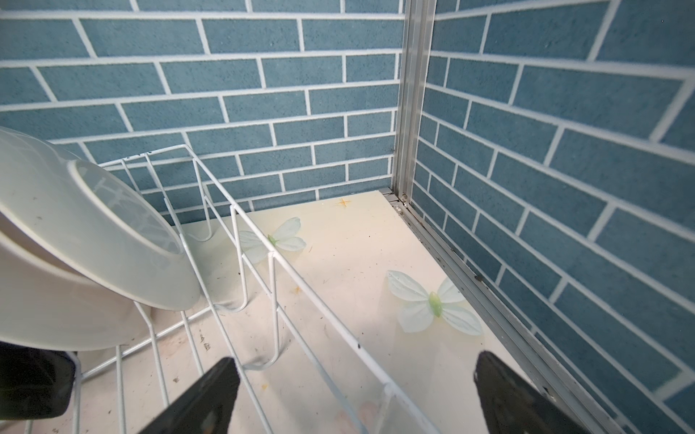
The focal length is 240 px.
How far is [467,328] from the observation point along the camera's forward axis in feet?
0.824

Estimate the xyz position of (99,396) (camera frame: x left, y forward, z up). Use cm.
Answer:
(21.6, 20.7, -13.4)

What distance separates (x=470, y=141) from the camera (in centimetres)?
33.6

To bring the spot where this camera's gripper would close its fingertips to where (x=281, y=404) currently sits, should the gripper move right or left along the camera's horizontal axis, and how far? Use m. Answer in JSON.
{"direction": "left", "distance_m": 0.058}

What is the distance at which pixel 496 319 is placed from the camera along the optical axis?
11.98 inches

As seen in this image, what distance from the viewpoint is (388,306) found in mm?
275

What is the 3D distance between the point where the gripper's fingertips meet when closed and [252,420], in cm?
15.5

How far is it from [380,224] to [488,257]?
159 mm

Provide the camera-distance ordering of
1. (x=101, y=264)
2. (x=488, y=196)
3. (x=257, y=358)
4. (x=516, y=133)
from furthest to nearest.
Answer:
1. (x=488, y=196)
2. (x=516, y=133)
3. (x=257, y=358)
4. (x=101, y=264)

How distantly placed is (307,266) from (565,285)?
28.5 cm

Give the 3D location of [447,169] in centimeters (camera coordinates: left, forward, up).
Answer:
(-15.0, 39.2, 8.7)

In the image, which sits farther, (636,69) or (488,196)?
(488,196)

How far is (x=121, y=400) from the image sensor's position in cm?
20.4

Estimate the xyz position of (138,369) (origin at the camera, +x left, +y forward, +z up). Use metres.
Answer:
(0.198, 0.224, -0.122)

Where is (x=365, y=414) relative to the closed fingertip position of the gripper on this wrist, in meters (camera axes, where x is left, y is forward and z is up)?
(-0.010, 0.100, -0.089)

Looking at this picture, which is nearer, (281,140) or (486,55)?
(486,55)

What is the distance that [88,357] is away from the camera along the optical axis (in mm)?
233

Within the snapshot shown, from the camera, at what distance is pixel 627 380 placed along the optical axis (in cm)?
21.0

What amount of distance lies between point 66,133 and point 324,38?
0.369 m

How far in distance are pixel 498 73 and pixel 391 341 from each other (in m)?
0.298

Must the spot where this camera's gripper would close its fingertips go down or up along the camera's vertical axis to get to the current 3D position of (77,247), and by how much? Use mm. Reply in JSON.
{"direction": "up", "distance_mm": 39}

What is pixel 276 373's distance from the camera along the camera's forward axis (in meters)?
0.219

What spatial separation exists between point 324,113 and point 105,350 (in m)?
0.392

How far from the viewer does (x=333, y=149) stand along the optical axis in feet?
1.478

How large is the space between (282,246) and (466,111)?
310mm

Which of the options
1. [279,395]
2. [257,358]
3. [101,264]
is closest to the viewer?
[101,264]
